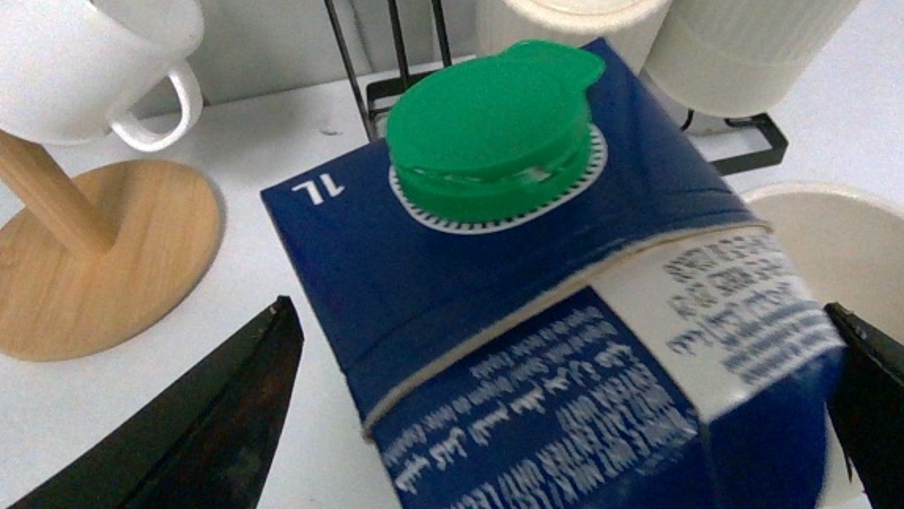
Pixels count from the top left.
The cup at pixel (93,19) is the target. How far do I shift sideways and vertically to align? I need it in centimeters.
Answer:
14 cm left, then 1 cm up
How far forward along the tool axis does the cup at pixel (93,19) sit relative to the gripper's fingertips? I need it in centimeters.
Answer:
Around 14 cm
